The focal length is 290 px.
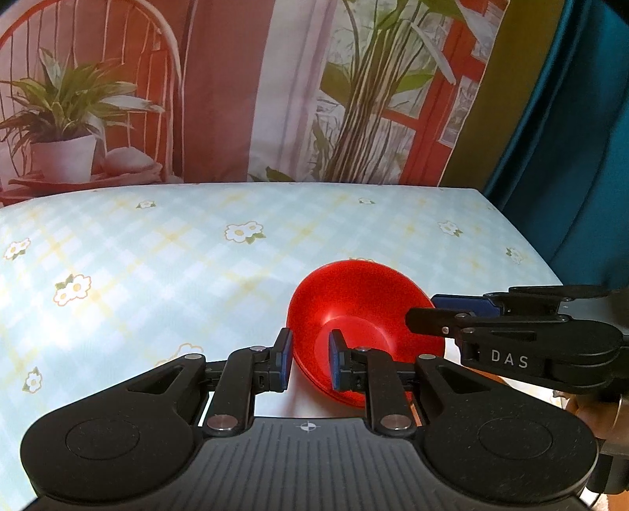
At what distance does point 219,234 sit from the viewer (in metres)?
0.32

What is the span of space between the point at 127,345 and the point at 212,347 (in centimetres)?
7.6

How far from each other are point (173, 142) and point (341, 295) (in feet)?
1.24

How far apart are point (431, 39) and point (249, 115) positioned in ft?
1.10

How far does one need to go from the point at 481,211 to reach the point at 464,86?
253 mm

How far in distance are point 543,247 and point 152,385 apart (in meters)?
0.66

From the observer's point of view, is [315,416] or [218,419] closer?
[218,419]

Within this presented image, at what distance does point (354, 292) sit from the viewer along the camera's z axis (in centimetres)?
23.5

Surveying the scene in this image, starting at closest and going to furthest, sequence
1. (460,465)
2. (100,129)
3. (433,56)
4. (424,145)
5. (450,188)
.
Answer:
(460,465) < (100,129) < (433,56) < (424,145) < (450,188)

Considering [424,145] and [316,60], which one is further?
[424,145]

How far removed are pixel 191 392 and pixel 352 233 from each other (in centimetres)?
32.0

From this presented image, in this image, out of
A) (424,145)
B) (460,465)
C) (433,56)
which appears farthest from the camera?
(424,145)

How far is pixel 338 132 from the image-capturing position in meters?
0.47

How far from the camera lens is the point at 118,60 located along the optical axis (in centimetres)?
28.1

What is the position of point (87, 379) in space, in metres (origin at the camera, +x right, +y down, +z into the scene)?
(-0.184, 0.099, 0.170)

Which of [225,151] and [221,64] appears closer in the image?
[221,64]

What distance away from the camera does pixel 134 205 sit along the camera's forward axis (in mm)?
331

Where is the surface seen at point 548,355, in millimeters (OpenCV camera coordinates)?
(101, 42, 91)

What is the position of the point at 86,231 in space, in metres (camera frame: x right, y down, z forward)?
(-0.278, -0.033, 0.279)

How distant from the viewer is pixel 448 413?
5.8 centimetres

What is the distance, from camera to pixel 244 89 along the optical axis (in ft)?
1.26

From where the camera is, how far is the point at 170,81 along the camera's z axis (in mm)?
337

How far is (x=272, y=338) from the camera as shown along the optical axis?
24.5cm
